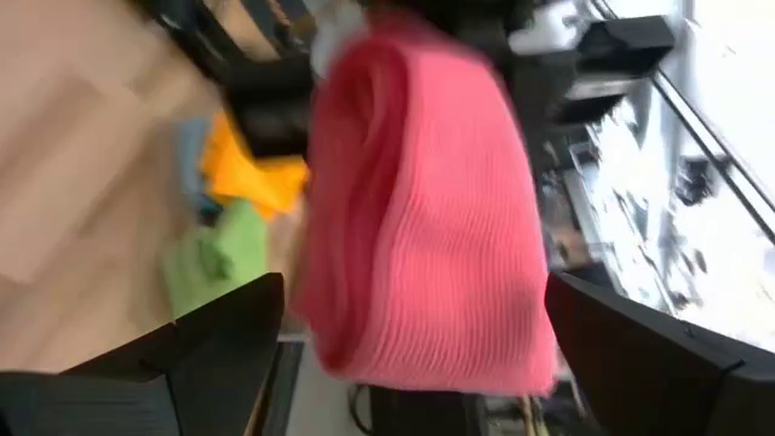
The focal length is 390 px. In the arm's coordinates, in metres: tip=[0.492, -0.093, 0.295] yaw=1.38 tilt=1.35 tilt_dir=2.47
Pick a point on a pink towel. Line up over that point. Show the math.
Pink towel: at (417, 207)
Spot straight below the gripper: (422, 286)
Error right in the picture ≈ -0.021 m
Error up in the picture ≈ 0.009 m
Picture right, in the arm's axes = (cos(yaw), sin(yaw)) = (cos(1.38), sin(1.38)) = (0.190, 0.982)
Picture up, in the arm's axes = (-sin(yaw), cos(yaw)) = (-0.982, 0.190)
Move = error right · picture right + error up · picture up = -0.021 · (0.190, 0.982) + 0.009 · (-0.982, 0.190) = (-0.013, -0.019) m
New position = tip + move = (0.492, -0.093) + (-0.013, -0.019) = (0.479, -0.112) m
Distance to move = √((-0.013)² + (-0.019)²) = 0.023 m
Lined up already (within 0.02 m)? 0.023 ≥ 0.02, so no
